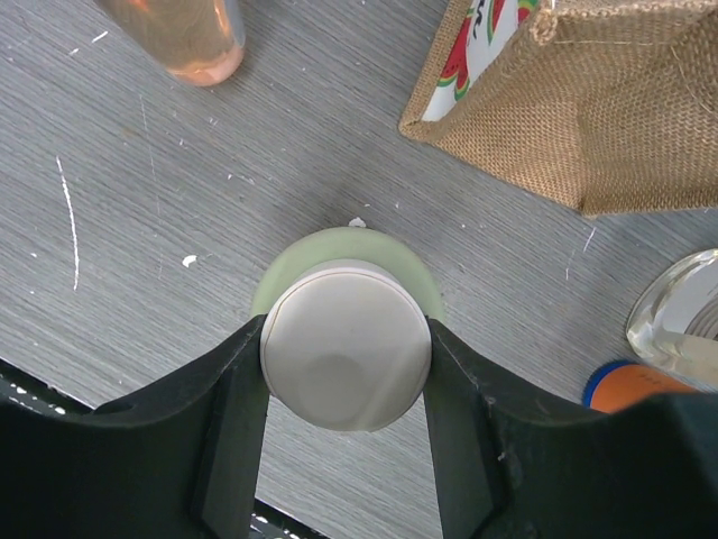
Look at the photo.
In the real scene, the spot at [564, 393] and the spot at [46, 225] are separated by 13.8 inches, point to point.
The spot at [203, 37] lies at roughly 7.9 inches from the camera.
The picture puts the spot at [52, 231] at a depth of 10.4 inches.
